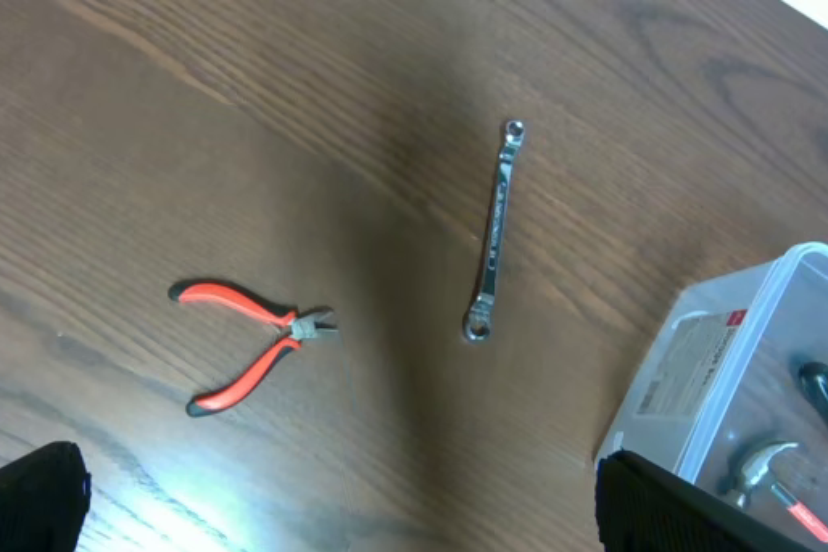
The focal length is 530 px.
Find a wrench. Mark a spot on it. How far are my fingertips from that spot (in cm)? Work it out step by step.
Where the fingertips would meet: pixel (338, 475), depth ≈ 9.5 cm
Wrench: pixel (477, 316), depth ≈ 36.6 cm
Forward = object depth − fingertip depth = 36.6 − 9.5 = 27.1 cm
Right of the fingertips ≈ 9.5 cm
Down from the fingertips ≈ -1.6 cm
Straight-line distance = √(forward² + right² + down²) = √(27.1² + 9.5² + (-1.6)²) = 28.8 cm
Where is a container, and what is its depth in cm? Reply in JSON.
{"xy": [761, 321], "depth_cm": 28.8}
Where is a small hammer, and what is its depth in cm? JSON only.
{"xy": [753, 477], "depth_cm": 36.7}
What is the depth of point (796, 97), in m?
0.440
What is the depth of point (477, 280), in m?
0.374
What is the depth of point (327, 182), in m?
0.371
